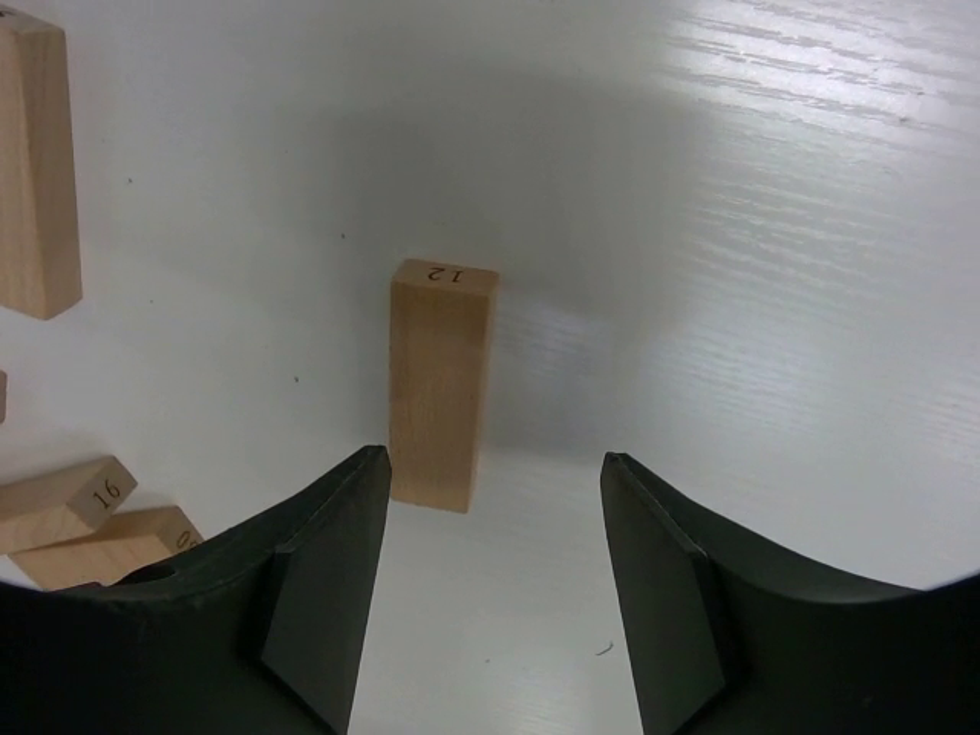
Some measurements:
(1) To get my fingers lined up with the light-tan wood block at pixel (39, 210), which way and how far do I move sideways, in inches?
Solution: left by 4.5 in
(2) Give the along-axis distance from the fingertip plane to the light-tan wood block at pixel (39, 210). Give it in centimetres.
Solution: 5.0 cm
